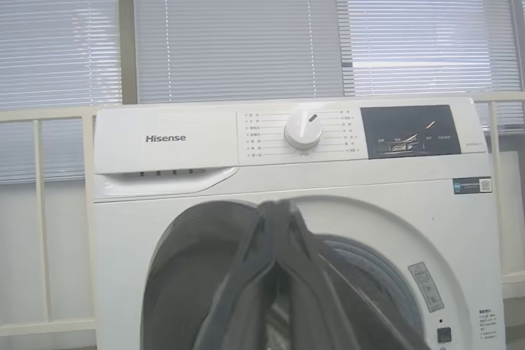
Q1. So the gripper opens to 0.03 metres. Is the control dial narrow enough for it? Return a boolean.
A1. false

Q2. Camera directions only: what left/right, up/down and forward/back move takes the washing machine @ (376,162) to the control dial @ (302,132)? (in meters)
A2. left 0.110 metres / up 0.043 metres / back 0.018 metres

